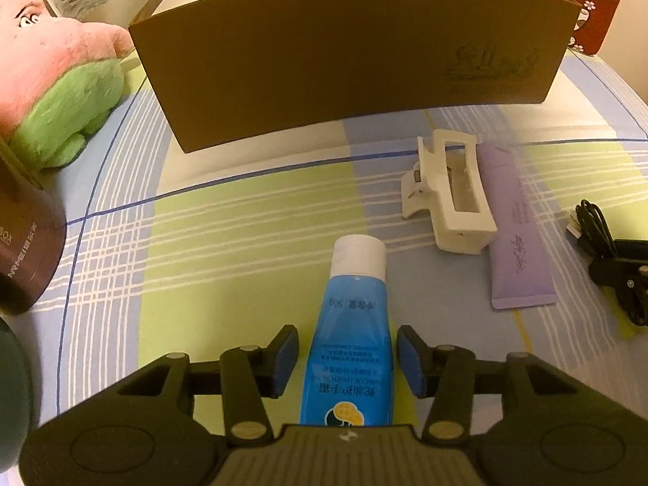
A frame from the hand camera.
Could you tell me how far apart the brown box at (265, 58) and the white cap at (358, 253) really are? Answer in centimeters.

Approx. 13.9 centimetres

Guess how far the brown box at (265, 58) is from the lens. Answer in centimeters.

Approx. 18.4 centimetres

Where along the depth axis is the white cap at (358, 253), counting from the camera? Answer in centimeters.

Approx. 15.8 centimetres

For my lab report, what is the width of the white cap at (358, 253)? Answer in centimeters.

Approx. 2.6 centimetres

